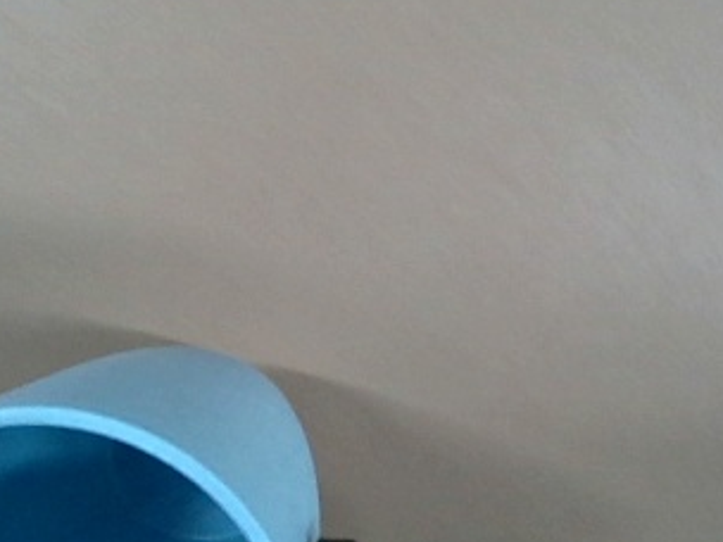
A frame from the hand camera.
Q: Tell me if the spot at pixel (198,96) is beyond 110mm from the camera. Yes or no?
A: Yes.
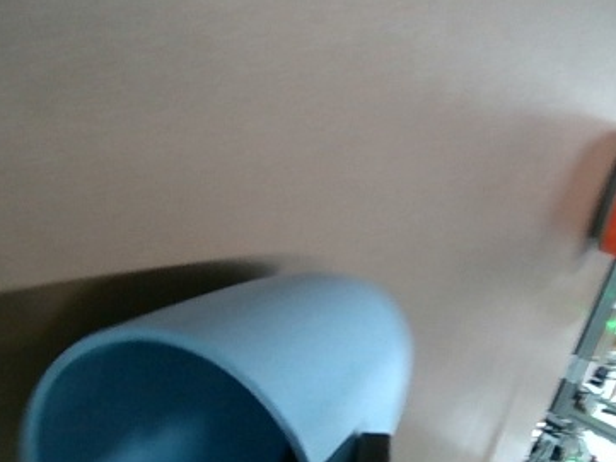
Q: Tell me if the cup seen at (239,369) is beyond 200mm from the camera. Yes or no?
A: No.
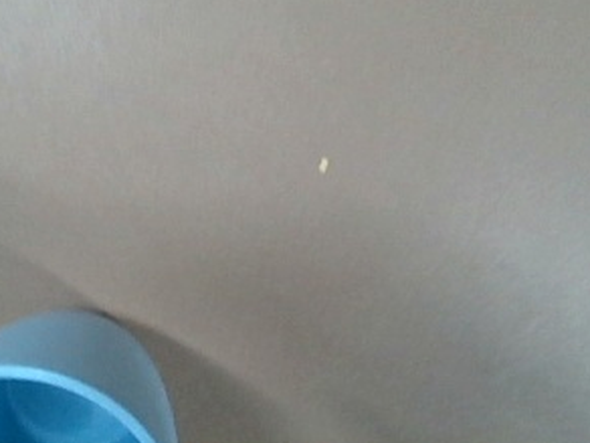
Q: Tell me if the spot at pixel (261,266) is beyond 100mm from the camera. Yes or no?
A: Yes.
